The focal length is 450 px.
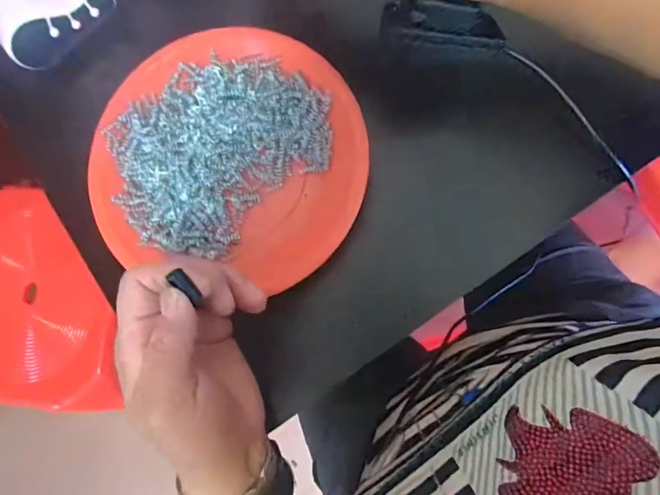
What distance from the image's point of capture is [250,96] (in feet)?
1.07

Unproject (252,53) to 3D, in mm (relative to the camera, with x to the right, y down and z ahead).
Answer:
(-57, -142, 329)

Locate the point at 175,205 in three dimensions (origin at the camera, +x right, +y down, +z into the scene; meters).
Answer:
(-0.112, -0.030, 0.324)

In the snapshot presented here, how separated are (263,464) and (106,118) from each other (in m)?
0.26

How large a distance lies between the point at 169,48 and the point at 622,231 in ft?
3.42

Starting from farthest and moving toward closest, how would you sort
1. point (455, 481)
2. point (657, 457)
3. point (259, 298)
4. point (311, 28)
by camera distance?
1. point (311, 28)
2. point (259, 298)
3. point (455, 481)
4. point (657, 457)

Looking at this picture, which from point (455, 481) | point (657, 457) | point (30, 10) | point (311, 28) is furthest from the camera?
point (311, 28)

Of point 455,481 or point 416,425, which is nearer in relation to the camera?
point 455,481

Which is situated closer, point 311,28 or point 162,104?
point 162,104

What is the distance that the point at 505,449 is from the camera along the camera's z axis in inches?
8.16

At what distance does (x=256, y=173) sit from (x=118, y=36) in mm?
173

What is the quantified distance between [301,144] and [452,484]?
231 millimetres

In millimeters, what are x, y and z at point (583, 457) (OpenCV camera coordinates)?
(103, 85, 185)

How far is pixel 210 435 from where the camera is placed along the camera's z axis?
0.719ft

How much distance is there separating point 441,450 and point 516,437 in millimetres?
42

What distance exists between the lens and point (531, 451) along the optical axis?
19.8 centimetres

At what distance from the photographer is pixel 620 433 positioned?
18.2cm

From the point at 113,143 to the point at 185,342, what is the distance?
188 mm

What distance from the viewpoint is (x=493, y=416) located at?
0.742 ft

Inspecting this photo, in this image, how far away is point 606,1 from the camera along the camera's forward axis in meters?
0.24

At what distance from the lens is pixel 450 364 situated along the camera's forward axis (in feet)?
1.23

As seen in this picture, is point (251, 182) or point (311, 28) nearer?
point (251, 182)

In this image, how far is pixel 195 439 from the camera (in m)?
0.22
